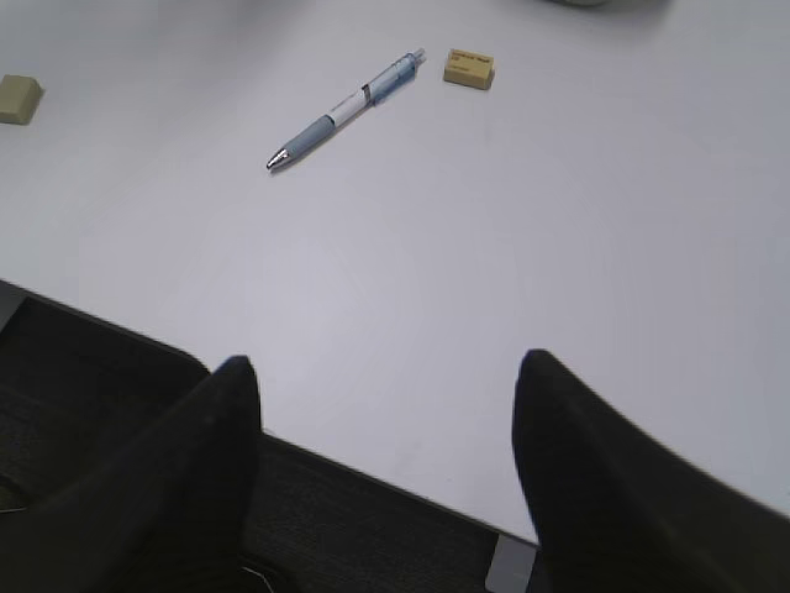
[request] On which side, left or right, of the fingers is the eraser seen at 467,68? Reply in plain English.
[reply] Hmm, right.
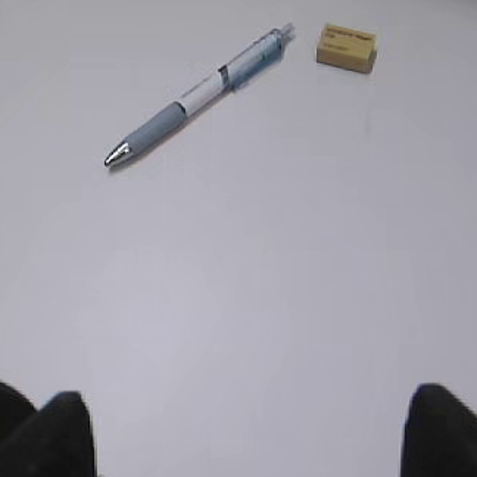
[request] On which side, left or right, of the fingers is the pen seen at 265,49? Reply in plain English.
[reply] Hmm, right.
